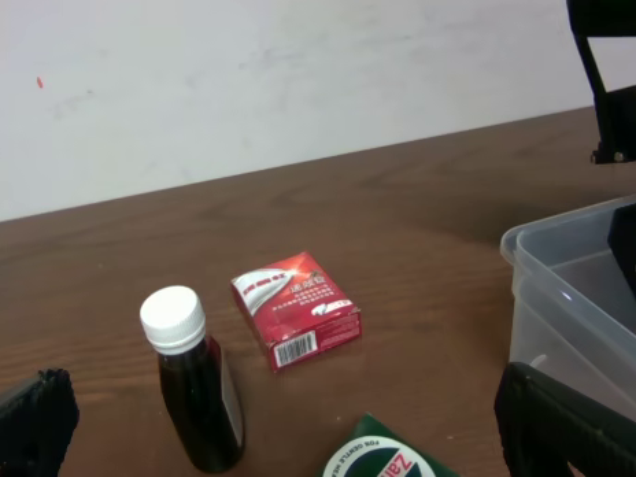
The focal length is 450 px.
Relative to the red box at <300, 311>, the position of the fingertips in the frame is lower.
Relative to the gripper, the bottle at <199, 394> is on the left.
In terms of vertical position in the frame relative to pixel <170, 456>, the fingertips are further up.
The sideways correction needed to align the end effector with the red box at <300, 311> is 1.9 centimetres right.
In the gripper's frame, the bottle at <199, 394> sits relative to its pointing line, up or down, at 10.5 centimetres down.
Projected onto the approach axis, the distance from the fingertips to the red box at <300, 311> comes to 18.8 centimetres.
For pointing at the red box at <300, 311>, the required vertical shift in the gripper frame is down.
